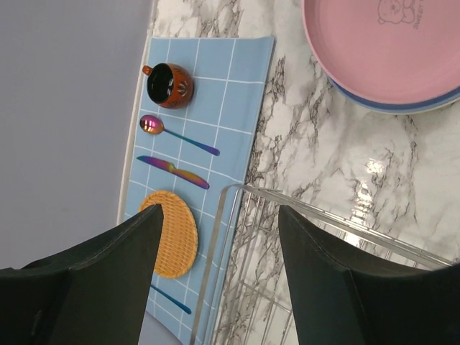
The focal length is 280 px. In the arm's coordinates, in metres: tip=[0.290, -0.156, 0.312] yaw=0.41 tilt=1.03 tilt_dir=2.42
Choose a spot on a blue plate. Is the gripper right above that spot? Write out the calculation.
Blue plate: pixel (448, 98)
Going straight down, the gripper lands at: (350, 191)
Error right in the picture ≈ 0.108 m
Error up in the picture ≈ 0.097 m
Picture right, in the arm's axes = (cos(yaw), sin(yaw)) = (cos(0.41), sin(0.41)) = (0.917, 0.399)
Picture up, in the arm's axes = (-sin(yaw), cos(yaw)) = (-0.399, 0.917)
Move = error right × picture right + error up × picture up = 0.108 × (0.917, 0.399) + 0.097 × (-0.399, 0.917) = (0.060, 0.132) m
Goal = tip + move = (0.290, -0.156) + (0.060, 0.132) = (0.350, -0.024) m
Length of the move = √(0.060² + 0.132²) = 0.145 m
Lined up (within 0.02 m)? 0.145 ≥ 0.02, so no
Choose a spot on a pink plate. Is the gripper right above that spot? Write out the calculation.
Pink plate: pixel (389, 50)
Going straight down, the gripper lands at: (350, 191)
Error right in the picture ≈ 0.059 m
Error up in the picture ≈ 0.152 m
Picture right, in the arm's axes = (cos(yaw), sin(yaw)) = (cos(0.41), sin(0.41)) = (0.917, 0.399)
Picture up, in the arm's axes = (-sin(yaw), cos(yaw)) = (-0.399, 0.917)
Move = error right × picture right + error up × picture up = 0.059 × (0.917, 0.399) + 0.152 × (-0.399, 0.917) = (-0.007, 0.163) m
Goal = tip + move = (0.290, -0.156) + (-0.007, 0.163) = (0.283, 0.007) m
Length of the move = √((-0.007)² + 0.163²) = 0.163 m
Lined up (within 0.02 m)? 0.163 ≥ 0.02, so no
